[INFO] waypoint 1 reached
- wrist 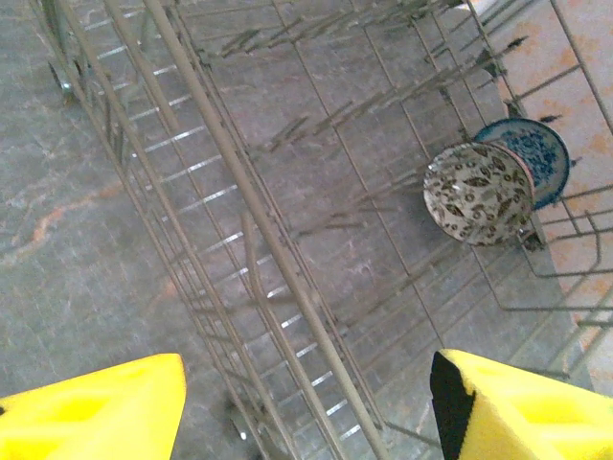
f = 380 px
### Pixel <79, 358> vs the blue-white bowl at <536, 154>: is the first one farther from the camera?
No

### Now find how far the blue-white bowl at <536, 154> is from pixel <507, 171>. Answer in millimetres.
42 millimetres

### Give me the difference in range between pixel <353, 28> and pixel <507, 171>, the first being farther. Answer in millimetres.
95 millimetres

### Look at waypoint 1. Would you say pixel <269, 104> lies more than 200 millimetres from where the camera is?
Yes

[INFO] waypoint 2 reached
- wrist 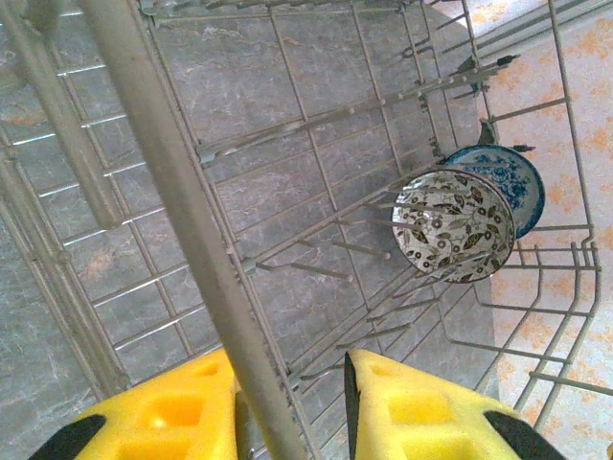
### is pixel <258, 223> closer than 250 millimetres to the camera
No

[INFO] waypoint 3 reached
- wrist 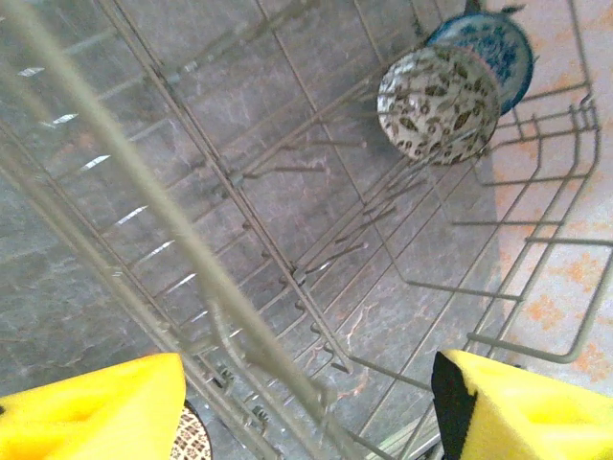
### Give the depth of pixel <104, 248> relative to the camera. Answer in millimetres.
274 millimetres

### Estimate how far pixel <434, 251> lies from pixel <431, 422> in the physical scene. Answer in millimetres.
226 millimetres

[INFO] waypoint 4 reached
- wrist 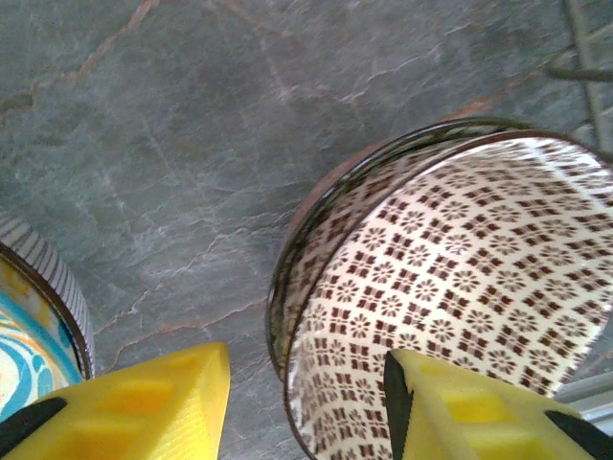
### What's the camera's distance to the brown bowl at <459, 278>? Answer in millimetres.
156 millimetres

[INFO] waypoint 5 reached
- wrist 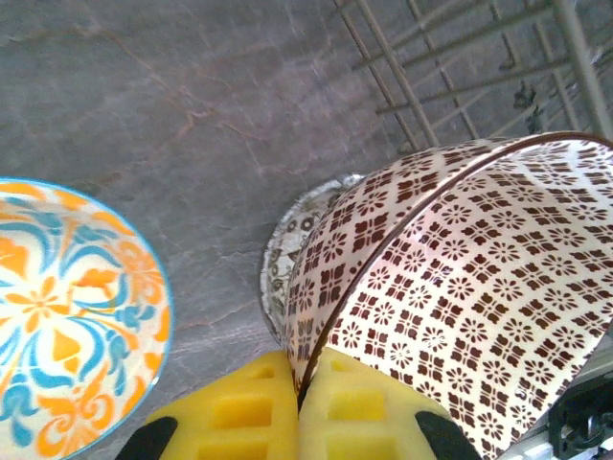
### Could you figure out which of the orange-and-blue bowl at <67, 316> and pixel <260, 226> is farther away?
Pixel <260, 226>

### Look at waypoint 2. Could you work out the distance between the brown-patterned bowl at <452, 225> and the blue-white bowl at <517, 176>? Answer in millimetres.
85 millimetres

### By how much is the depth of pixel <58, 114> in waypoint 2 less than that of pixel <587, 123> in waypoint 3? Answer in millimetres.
299 millimetres

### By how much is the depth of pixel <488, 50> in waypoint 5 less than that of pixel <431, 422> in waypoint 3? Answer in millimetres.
202 millimetres

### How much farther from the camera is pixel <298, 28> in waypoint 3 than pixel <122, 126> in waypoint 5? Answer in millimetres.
158 millimetres

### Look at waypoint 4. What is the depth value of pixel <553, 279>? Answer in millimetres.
135 millimetres

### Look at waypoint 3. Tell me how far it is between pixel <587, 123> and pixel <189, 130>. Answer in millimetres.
559 millimetres

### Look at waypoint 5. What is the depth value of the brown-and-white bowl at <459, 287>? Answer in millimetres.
149 millimetres

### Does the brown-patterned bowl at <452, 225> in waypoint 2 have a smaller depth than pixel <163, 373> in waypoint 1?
No

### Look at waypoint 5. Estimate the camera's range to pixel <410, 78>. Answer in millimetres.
275 millimetres

